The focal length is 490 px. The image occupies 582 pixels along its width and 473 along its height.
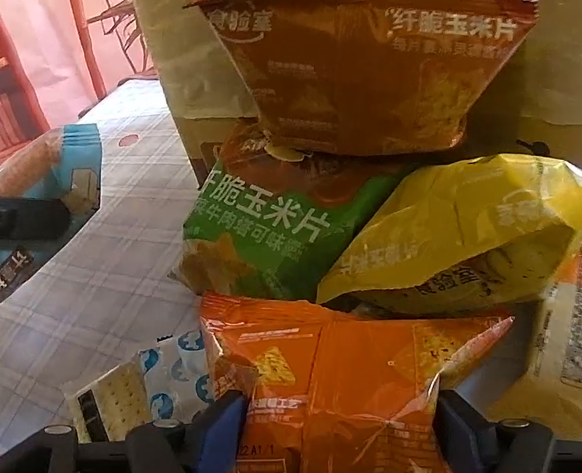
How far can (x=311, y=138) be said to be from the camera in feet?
0.746

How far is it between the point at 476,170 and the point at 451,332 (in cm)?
8.1

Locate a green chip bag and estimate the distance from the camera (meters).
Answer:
(270, 236), 0.251 meters

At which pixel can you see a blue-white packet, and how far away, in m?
[176, 376], 0.227 m

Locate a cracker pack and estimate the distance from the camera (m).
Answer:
(108, 402), 0.232 m

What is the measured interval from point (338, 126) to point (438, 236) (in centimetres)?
6.5

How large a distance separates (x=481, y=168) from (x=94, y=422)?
22.0cm

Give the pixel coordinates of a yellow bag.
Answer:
(468, 236)

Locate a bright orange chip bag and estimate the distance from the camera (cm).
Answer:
(349, 408), 11.9 cm

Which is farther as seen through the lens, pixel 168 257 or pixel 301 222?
pixel 168 257

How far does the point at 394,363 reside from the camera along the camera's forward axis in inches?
5.11

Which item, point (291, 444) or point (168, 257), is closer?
point (291, 444)

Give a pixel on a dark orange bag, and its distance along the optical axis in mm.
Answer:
[363, 75], 185 mm

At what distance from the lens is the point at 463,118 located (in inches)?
8.50

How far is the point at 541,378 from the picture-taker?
18.6 centimetres

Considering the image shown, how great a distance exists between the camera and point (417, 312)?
213 mm

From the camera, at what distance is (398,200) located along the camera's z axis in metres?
0.223

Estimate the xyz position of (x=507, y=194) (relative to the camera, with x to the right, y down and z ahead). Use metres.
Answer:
(0.081, -0.017, 0.175)

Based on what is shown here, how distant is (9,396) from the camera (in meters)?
0.287

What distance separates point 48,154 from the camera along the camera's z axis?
0.669 ft

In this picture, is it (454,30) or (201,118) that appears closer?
(454,30)

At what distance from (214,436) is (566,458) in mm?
71

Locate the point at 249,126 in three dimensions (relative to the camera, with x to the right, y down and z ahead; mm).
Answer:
(-26, -68, 302)
